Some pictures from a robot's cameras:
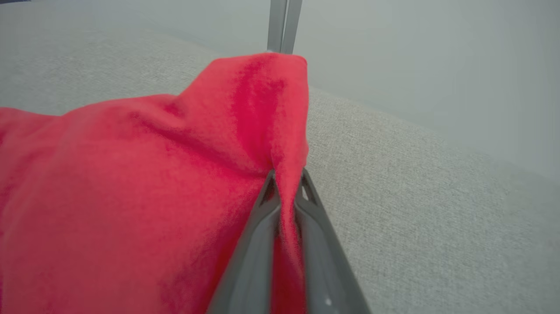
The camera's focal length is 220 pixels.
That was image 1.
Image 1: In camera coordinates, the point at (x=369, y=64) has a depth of 0.523 meters.
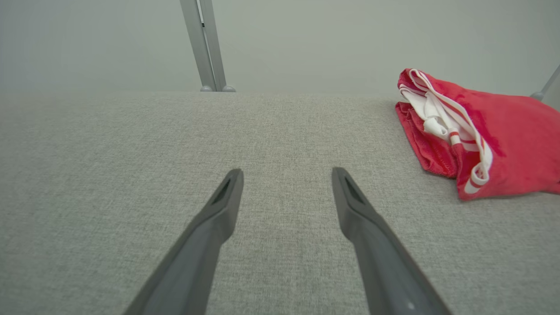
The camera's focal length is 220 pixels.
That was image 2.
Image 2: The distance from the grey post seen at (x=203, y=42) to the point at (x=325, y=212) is 0.597 meters.
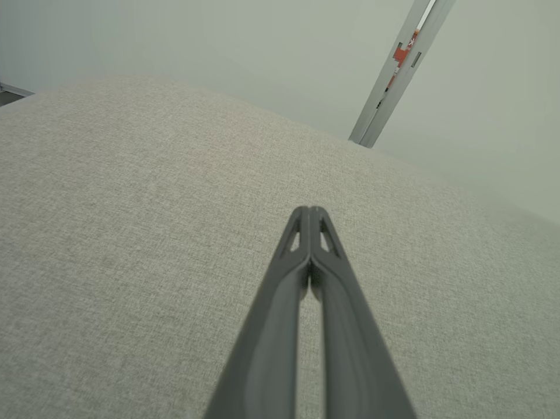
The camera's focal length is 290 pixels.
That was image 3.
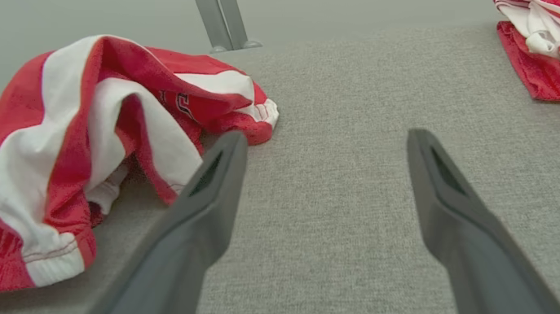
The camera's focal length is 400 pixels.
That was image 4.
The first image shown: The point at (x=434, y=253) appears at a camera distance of 0.160 meters.
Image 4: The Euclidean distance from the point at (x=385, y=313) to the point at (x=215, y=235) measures 0.121 meters.
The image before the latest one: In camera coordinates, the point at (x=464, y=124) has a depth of 0.689 meters.
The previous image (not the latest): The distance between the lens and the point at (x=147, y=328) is 0.165 meters.
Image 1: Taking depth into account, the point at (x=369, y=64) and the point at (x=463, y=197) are 0.416 meters apart.
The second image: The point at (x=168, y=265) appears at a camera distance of 0.060 meters.
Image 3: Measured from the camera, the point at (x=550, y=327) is 0.242 meters away.
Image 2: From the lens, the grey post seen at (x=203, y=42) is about 0.583 meters away.
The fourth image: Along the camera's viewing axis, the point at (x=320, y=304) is 0.188 meters out.
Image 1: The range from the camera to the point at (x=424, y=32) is 0.437 meters.
